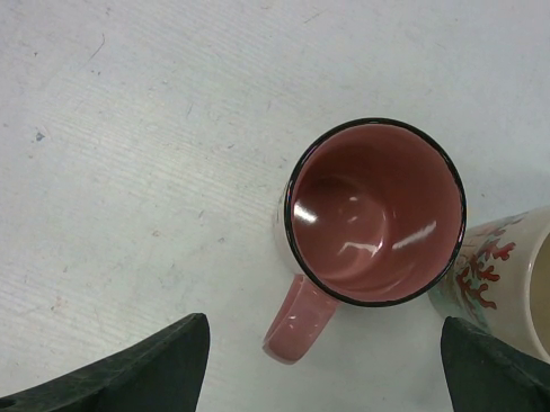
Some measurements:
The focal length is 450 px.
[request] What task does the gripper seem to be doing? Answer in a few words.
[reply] Reaching for a mug
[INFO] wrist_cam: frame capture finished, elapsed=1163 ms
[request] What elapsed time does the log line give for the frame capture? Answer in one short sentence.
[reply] The elapsed time was 1163 ms.
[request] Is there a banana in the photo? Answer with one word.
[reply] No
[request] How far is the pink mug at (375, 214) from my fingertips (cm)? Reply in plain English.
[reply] The distance from the fingertips to the pink mug at (375, 214) is 17.6 cm.
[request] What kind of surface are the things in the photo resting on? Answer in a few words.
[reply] A scuffed, whitish flat surface
